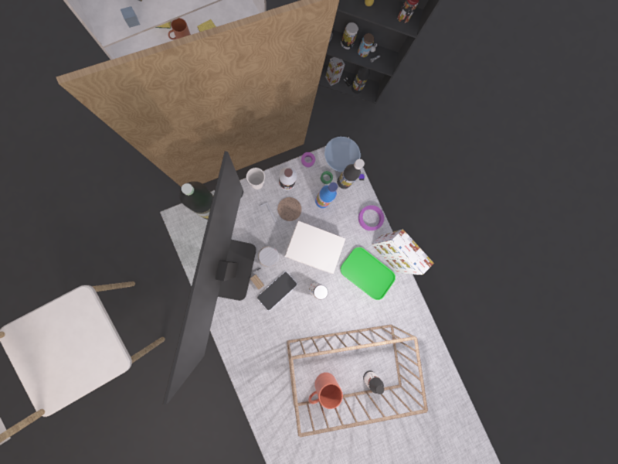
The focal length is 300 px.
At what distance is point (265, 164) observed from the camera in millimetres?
2011

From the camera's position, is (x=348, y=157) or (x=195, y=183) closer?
(x=195, y=183)

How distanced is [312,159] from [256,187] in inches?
10.11

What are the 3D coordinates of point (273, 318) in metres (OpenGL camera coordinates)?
(-0.137, -0.328, -1.157)

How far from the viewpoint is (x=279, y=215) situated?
1.20 m

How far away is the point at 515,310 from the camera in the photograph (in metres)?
2.10

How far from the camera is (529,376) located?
2064 millimetres

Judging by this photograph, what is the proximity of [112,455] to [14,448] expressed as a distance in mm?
517

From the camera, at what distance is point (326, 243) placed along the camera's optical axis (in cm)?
112.9

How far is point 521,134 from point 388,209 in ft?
3.92

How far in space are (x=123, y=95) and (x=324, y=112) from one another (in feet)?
4.62

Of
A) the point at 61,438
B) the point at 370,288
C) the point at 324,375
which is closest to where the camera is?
the point at 324,375

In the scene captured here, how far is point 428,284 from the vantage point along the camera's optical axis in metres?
2.05

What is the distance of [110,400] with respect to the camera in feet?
5.77

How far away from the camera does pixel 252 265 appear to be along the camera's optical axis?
116.5cm

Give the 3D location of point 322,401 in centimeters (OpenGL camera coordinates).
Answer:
(4.8, -59.8, -107.0)

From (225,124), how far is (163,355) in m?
1.39

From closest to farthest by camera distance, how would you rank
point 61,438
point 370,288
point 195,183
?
point 195,183 < point 370,288 < point 61,438

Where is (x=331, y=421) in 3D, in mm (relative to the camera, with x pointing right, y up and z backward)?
(86, -710, -1142)

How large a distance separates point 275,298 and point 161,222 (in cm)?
113.0

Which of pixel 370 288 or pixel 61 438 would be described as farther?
pixel 61 438

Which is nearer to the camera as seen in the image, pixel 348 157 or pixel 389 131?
pixel 348 157

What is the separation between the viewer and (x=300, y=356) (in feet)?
3.10
